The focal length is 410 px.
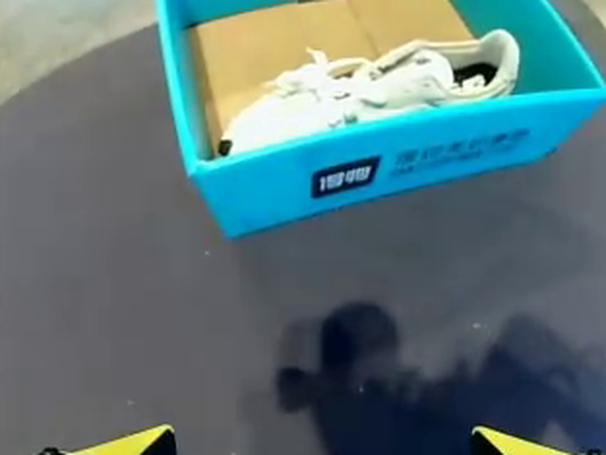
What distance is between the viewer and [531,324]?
356mm

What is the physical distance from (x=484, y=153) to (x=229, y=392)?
1.065 feet

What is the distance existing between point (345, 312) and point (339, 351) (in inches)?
1.40

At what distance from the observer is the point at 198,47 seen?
1.498ft

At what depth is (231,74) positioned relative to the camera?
44.3 cm

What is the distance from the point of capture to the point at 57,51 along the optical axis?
1458 mm

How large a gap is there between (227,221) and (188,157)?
93 mm

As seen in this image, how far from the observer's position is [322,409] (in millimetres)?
335

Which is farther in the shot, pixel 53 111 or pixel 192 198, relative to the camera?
pixel 53 111

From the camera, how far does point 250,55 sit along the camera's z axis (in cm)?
45.2

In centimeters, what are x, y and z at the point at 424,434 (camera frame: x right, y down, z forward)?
(11.2, 18.7, 32.6)

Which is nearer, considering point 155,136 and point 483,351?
point 483,351

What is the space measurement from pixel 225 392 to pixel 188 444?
6.3cm

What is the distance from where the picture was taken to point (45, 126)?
0.436m

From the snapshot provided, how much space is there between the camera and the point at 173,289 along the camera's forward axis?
1.215 feet

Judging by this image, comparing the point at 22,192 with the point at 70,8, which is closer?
the point at 22,192

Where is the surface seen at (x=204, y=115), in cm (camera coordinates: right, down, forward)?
(-10.5, -12.2, 41.8)

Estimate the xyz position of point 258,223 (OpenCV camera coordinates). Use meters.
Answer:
(-0.040, -0.004, 0.366)

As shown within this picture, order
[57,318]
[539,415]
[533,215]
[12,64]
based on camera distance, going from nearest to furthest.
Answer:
[539,415] < [57,318] < [533,215] < [12,64]

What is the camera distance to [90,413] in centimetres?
33.3

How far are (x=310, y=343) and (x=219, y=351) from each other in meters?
0.084

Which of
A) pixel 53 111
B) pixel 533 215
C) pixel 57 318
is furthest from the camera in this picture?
pixel 53 111

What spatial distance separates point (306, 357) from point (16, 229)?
364 mm
